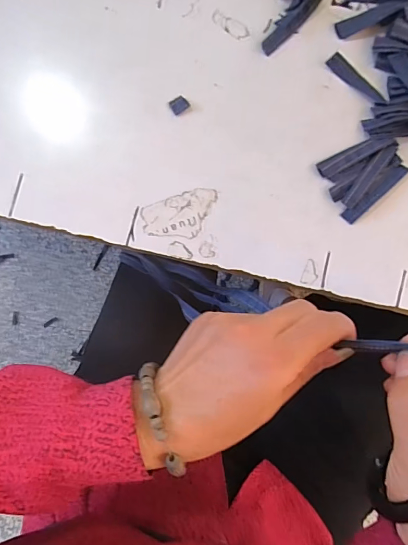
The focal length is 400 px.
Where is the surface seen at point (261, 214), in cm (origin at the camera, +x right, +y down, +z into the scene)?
(4.3, -4.3, 30.0)

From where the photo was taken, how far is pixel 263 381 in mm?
213

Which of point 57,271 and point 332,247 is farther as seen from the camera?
point 57,271

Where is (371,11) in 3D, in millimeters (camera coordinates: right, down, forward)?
(123, -192, 302)

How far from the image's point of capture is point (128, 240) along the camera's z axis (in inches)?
11.68

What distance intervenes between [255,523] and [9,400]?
0.922 ft

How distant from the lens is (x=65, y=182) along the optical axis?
30.1cm

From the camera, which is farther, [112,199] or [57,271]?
[57,271]

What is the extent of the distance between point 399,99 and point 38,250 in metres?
0.96

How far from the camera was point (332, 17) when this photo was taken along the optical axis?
0.30m

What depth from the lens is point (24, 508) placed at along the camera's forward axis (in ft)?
0.73

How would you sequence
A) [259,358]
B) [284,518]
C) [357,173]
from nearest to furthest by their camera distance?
[259,358], [357,173], [284,518]

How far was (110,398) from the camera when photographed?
9.25 inches

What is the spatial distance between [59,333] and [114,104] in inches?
34.38

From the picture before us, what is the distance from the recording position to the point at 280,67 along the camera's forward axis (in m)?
0.30

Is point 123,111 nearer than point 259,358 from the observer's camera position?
No

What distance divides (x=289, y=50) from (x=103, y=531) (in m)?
0.39

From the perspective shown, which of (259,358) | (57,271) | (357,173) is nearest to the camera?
(259,358)

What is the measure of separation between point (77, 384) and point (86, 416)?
0.119ft

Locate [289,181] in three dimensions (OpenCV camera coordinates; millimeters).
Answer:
(64, -67, 300)

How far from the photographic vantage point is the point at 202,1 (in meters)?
0.31

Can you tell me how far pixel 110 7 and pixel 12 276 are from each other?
91.1 cm

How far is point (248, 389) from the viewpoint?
21.4 centimetres
